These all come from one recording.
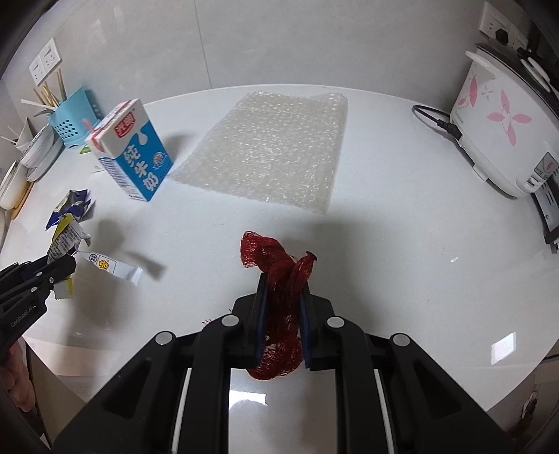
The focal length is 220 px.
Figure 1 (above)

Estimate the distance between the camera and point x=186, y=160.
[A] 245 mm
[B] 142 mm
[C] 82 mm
[A] 245 mm

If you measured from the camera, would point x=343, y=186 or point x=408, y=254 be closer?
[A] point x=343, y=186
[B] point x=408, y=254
[B] point x=408, y=254

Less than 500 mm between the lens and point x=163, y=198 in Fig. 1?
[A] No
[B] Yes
[B] Yes

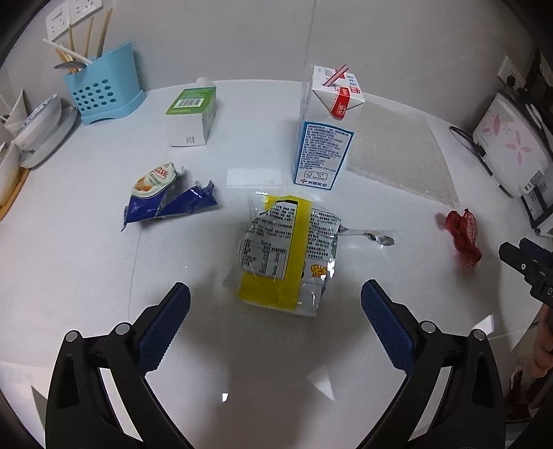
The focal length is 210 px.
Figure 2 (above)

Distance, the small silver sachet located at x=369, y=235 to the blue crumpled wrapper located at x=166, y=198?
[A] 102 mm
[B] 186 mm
[B] 186 mm

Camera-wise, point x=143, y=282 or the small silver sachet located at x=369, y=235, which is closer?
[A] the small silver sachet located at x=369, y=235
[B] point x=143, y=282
[B] point x=143, y=282

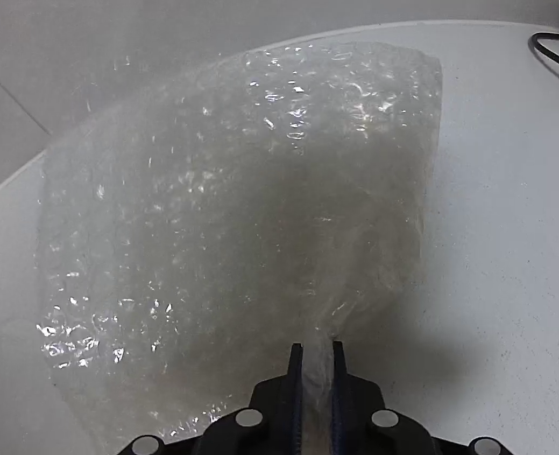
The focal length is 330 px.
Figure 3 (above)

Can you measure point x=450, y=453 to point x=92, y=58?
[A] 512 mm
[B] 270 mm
[B] 270 mm

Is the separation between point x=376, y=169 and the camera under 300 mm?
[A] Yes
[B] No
[A] Yes

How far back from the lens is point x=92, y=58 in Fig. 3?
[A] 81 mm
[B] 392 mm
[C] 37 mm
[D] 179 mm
[D] 179 mm

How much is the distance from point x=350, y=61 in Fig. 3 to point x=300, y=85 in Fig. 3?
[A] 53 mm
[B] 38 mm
[B] 38 mm

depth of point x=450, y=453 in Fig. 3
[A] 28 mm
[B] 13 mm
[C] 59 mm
[C] 59 mm

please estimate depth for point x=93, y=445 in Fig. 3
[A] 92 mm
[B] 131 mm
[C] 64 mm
[B] 131 mm

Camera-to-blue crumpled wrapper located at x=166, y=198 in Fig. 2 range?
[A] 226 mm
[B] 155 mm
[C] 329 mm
[B] 155 mm

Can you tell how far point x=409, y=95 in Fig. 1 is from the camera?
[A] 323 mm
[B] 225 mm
[A] 323 mm

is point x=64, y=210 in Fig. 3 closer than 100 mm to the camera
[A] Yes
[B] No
[B] No

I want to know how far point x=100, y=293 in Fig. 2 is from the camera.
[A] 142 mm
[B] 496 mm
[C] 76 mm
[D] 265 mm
[A] 142 mm

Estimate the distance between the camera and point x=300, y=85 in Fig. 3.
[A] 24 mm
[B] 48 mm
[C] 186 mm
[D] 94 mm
[C] 186 mm

